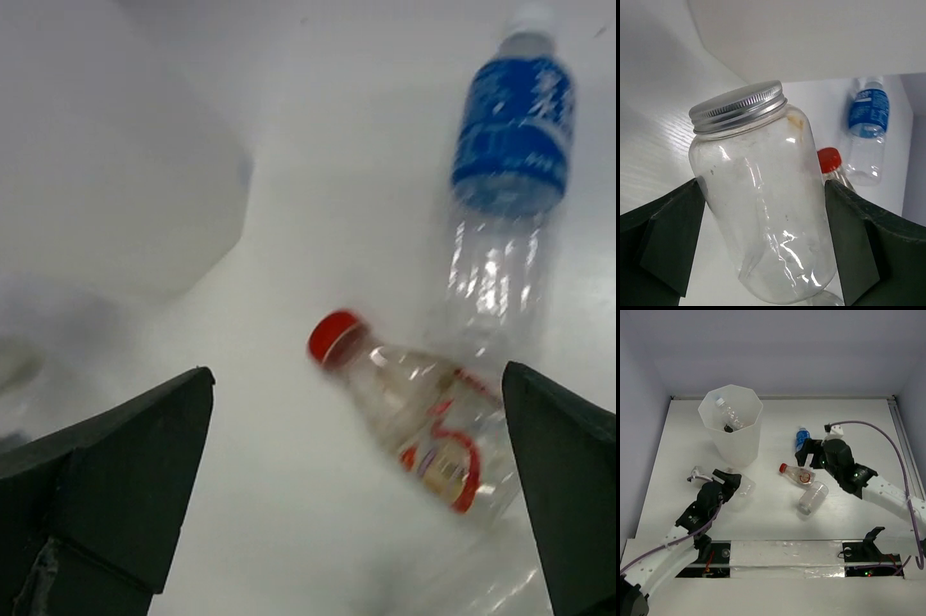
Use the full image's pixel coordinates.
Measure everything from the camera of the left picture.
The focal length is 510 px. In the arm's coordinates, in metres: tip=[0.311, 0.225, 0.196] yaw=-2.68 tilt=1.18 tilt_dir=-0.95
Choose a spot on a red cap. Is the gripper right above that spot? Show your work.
Red cap: at (336, 338)
Where the gripper would land: (462, 411)
Gap right in the image ≈ -0.073 m
Gap up in the image ≈ 0.046 m
Image right, in the arm's axes = (cos(yaw), sin(yaw)) = (cos(-2.68), sin(-2.68)) = (-0.895, -0.445)
Image up, in the arm's axes = (-sin(yaw), cos(yaw)) = (0.445, -0.895)
Move = gap right · image right + gap up · image up = -0.073 · (-0.895, -0.445) + 0.046 · (0.445, -0.895) = (0.086, -0.009) m
New position = tip + move = (0.311, 0.225) + (0.086, -0.009) = (0.397, 0.216) m
Distance to move = √(0.086² + (-0.009)²) = 0.086 m
Lined up (within 0.02 m)? 0.086 ≥ 0.02, so no
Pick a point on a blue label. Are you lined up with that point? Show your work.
Blue label: at (515, 127)
Where the gripper would land: (462, 411)
Gap right in the image ≈ 0.044 m
Gap up in the image ≈ 0.139 m
Image right, in the arm's axes = (cos(yaw), sin(yaw)) = (cos(-2.68), sin(-2.68)) = (-0.895, -0.445)
Image up, in the arm's axes = (-sin(yaw), cos(yaw)) = (0.445, -0.895)
Move = gap right · image right + gap up · image up = 0.044 · (-0.895, -0.445) + 0.139 · (0.445, -0.895) = (0.022, -0.144) m
New position = tip + move = (0.311, 0.225) + (0.022, -0.144) = (0.333, 0.081) m
Distance to move = √(0.022² + (-0.144)²) = 0.146 m
Lined up (within 0.02 m)? 0.146 ≥ 0.02, so no
